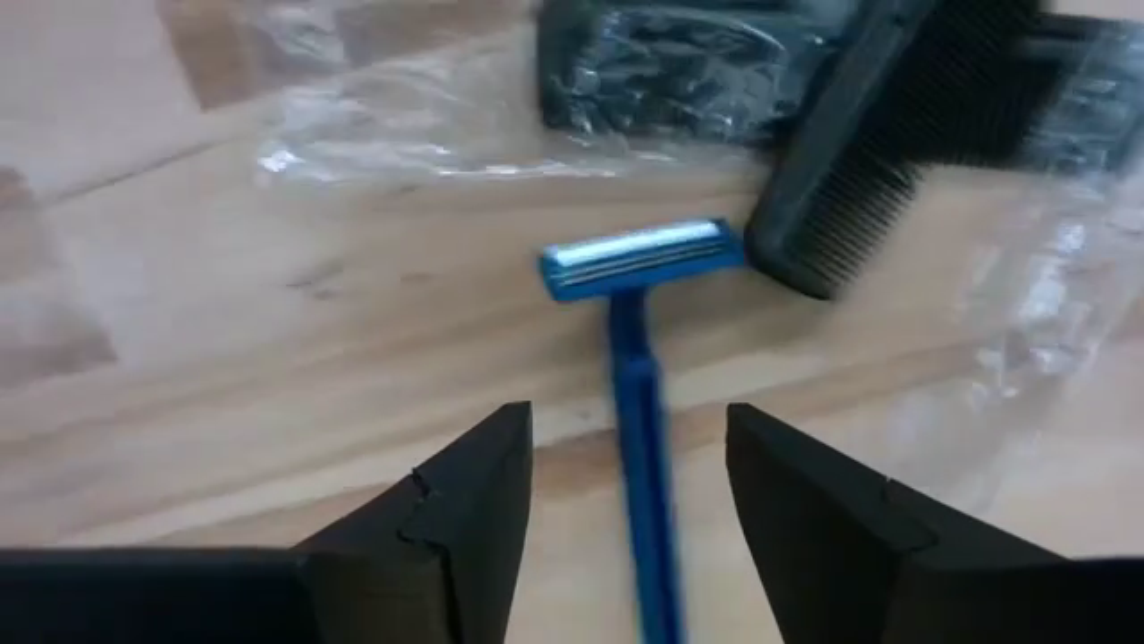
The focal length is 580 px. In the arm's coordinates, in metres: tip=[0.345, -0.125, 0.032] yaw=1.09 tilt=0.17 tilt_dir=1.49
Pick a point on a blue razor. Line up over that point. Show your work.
Blue razor: at (630, 365)
Where the gripper would land: (610, 392)
Offset right in the picture ≈ 0.004 m
Offset up in the picture ≈ 0.007 m
Picture right, in the arm's axes = (cos(yaw), sin(yaw)) = (cos(1.09), sin(1.09)) = (0.462, 0.887)
Picture up, in the arm's axes = (-sin(yaw), cos(yaw)) = (-0.887, 0.462)
Move = offset right × picture right + offset up × picture up = 0.004 × (0.462, 0.887) + 0.007 × (-0.887, 0.462) = (-0.004, 0.007) m
New position = tip + move = (0.345, -0.125) + (-0.004, 0.007) = (0.341, -0.118) m
Distance to move = √((-0.004)² + 0.007²) = 0.008 m
Lined up already (within 0.02 m)? 0.008 < 0.02, so yes
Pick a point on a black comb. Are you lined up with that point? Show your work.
Black comb: at (878, 133)
Where the gripper would land: (610, 392)
Offset right in the picture ≈ 0.051 m
Offset up in the picture ≈ 0.054 m
Picture right, in the arm's axes = (cos(yaw), sin(yaw)) = (cos(1.09), sin(1.09)) = (0.462, 0.887)
Picture up, in the arm's axes = (-sin(yaw), cos(yaw)) = (-0.887, 0.462)
Move = offset right × picture right + offset up × picture up = 0.051 × (0.462, 0.887) + 0.054 × (-0.887, 0.462) = (-0.024, 0.070) m
New position = tip + move = (0.345, -0.125) + (-0.024, 0.070) = (0.321, -0.055) m
Distance to move = √((-0.024)² + 0.070²) = 0.074 m
Lined up (within 0.02 m)? 0.074 ≥ 0.02, so no
